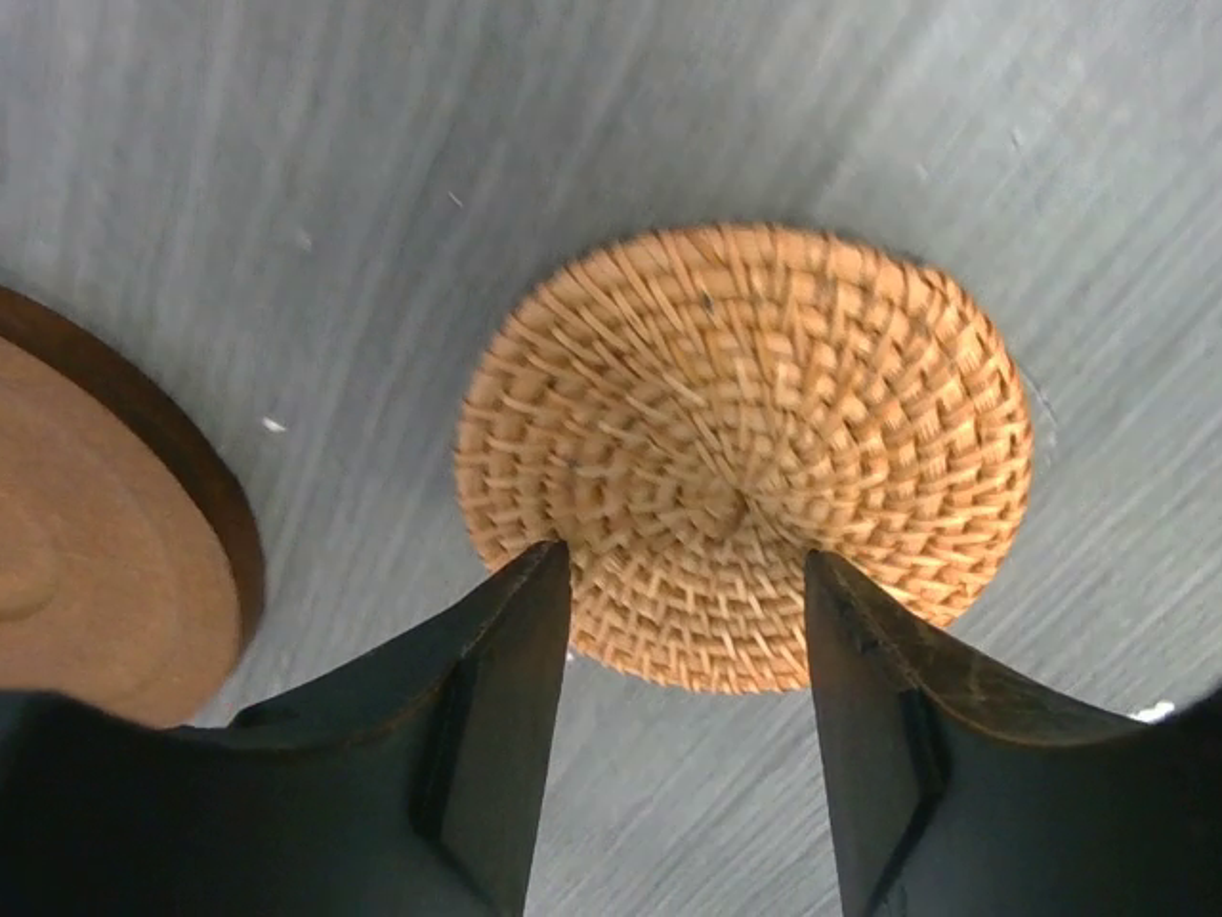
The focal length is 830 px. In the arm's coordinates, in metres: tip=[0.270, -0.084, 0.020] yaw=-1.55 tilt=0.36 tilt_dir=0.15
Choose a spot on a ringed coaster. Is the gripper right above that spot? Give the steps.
Ringed coaster: at (71, 524)
Where the gripper would land: (684, 560)
Offset right in the picture ≈ -0.114 m
Offset up in the picture ≈ 0.005 m
Picture right, in the arm's axes = (cos(yaw), sin(yaw)) = (cos(-1.55), sin(-1.55)) = (0.021, -1.000)
Picture up, in the arm's axes = (-sin(yaw), cos(yaw)) = (1.000, 0.021)
Move = offset right · picture right + offset up · picture up = -0.114 · (0.021, -1.000) + 0.005 · (1.000, 0.021) = (0.003, 0.114) m
Goal = tip + move = (0.270, -0.084) + (0.003, 0.114) = (0.273, 0.030) m
Length of the move = √(0.003² + 0.114²) = 0.114 m
Lined up (within 0.02 m)? 0.114 ≥ 0.02, so no
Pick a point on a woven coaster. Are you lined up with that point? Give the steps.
Woven coaster: at (747, 402)
Where the gripper would land: (684, 560)
Offset right in the picture ≈ 0.011 m
Offset up in the picture ≈ 0.032 m
Picture right, in the arm's axes = (cos(yaw), sin(yaw)) = (cos(-1.55), sin(-1.55)) = (0.021, -1.000)
Picture up, in the arm's axes = (-sin(yaw), cos(yaw)) = (1.000, 0.021)
Move = offset right · picture right + offset up · picture up = 0.011 · (0.021, -1.000) + 0.032 · (1.000, 0.021) = (0.032, -0.010) m
Goal = tip + move = (0.270, -0.084) + (0.032, -0.010) = (0.302, -0.094) m
Length of the move = √(0.032² + (-0.010)²) = 0.034 m
Lined up (within 0.02 m)? 0.034 ≥ 0.02, so no
